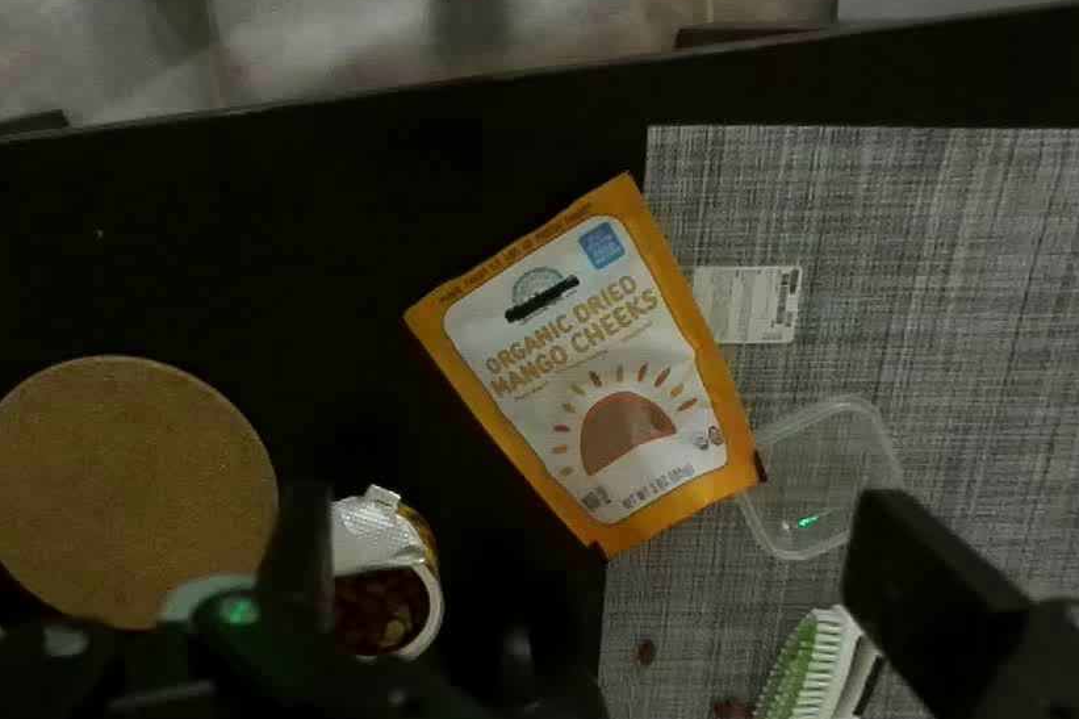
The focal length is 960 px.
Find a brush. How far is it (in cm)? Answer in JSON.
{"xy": [820, 669], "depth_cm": 60.3}
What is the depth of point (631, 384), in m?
0.539
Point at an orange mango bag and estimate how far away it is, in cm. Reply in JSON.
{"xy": [596, 362], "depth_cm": 53.9}
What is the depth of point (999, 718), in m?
0.090
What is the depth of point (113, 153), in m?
0.514
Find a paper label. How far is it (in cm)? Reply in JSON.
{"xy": [749, 306], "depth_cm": 54.7}
